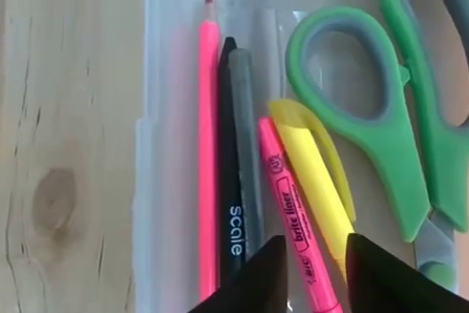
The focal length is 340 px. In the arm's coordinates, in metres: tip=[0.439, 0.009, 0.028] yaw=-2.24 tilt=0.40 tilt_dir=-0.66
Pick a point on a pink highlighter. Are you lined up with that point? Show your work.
Pink highlighter: at (297, 242)
Going straight down, the gripper lands at: (312, 242)
Offset right in the image ≈ -0.005 m
Offset up in the image ≈ 0.000 m
Image right, in the arm's axes = (cos(yaw), sin(yaw)) = (cos(-2.24), sin(-2.24)) = (-0.620, -0.784)
Image up, in the arm's axes = (-sin(yaw), cos(yaw)) = (0.784, -0.620)
Move = offset right × image right + offset up × image up = -0.005 × (-0.620, -0.784) + 0.000 × (0.784, -0.620) = (0.003, 0.004) m
Goal = tip + move = (0.439, 0.009) + (0.003, 0.004) = (0.442, 0.013) m
Length of the move = √(0.003² + 0.004²) = 0.005 m
Lined up (within 0.02 m)? 0.005 < 0.02, so yes
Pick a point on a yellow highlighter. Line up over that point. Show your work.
Yellow highlighter: at (320, 180)
Going straight down, the gripper lands at: (312, 242)
Offset right in the image ≈ 0.003 m
Offset up in the image ≈ 0.022 m
Image right, in the arm's axes = (cos(yaw), sin(yaw)) = (cos(-2.24), sin(-2.24)) = (-0.620, -0.784)
Image up, in the arm's axes = (-sin(yaw), cos(yaw)) = (0.784, -0.620)
Move = offset right × image right + offset up × image up = 0.003 × (-0.620, -0.784) + 0.022 × (0.784, -0.620) = (0.015, -0.016) m
Goal = tip + move = (0.439, 0.009) + (0.015, -0.016) = (0.454, -0.007) m
Length of the move = √(0.015² + (-0.016)²) = 0.022 m
Lined up before moving (within 0.02 m)? 0.022 ≥ 0.02, so no
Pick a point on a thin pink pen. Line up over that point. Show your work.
Thin pink pen: at (209, 158)
Going straight down, the gripper lands at: (312, 242)
Offset right in the image ≈ -0.038 m
Offset up in the image ≈ 0.031 m
Image right, in the arm's axes = (cos(yaw), sin(yaw)) = (cos(-2.24), sin(-2.24)) = (-0.620, -0.784)
Image up, in the arm's axes = (-sin(yaw), cos(yaw)) = (0.784, -0.620)
Move = offset right × image right + offset up × image up = -0.038 × (-0.620, -0.784) + 0.031 × (0.784, -0.620) = (0.048, 0.011) m
Goal = tip + move = (0.439, 0.009) + (0.048, 0.011) = (0.487, 0.020) m
Length of the move = √(0.048² + 0.011²) = 0.049 m
Lined up before moving (within 0.02 m)? 0.049 ≥ 0.02, so no
